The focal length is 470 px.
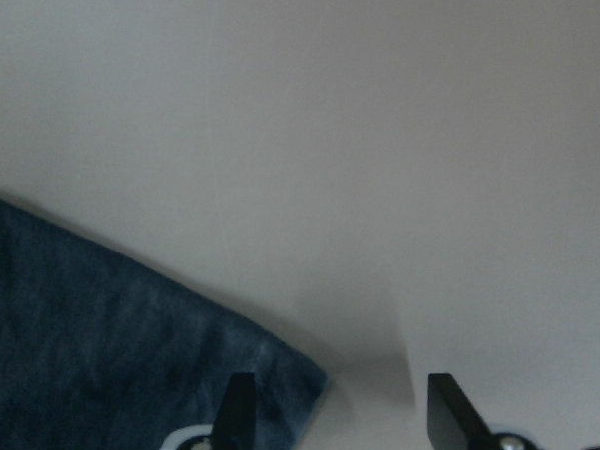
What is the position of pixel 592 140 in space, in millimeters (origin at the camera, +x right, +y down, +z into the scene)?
(103, -30, 162)

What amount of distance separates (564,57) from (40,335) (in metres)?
0.21

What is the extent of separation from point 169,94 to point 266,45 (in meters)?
0.04

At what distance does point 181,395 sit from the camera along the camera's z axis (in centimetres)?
16.1

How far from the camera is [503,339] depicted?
0.507 ft

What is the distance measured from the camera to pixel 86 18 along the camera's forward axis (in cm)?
18.3

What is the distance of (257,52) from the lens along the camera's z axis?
178 millimetres

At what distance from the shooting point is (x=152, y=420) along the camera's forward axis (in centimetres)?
16.0

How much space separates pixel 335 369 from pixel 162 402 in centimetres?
6.1

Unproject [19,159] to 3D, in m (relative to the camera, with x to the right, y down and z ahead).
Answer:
(-0.103, -0.024, 0.172)

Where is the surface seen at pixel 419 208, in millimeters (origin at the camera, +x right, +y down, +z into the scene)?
(42, -6, 162)

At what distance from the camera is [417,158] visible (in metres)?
0.17

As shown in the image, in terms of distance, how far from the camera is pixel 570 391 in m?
0.15

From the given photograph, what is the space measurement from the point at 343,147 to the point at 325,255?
4.0 cm

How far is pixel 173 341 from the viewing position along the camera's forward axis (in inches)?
6.39

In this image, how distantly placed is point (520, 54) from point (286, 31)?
0.09m

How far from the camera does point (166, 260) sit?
166 millimetres

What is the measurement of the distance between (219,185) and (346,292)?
0.06 meters
